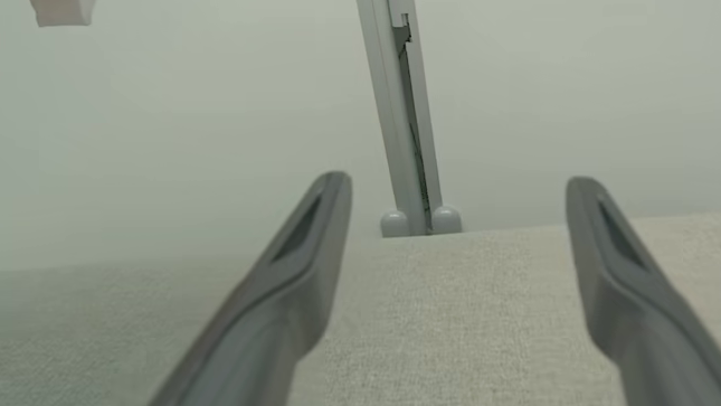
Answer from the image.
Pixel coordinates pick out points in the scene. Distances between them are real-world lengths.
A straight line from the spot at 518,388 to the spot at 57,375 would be 10.7 in long.
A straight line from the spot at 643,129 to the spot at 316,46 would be 16.0 in long.
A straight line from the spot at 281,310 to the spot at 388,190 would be 25.6 in long.
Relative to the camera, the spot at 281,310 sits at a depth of 3.2 in.
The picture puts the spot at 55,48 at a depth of 29.4 in.
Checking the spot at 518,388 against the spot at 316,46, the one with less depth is the spot at 518,388.
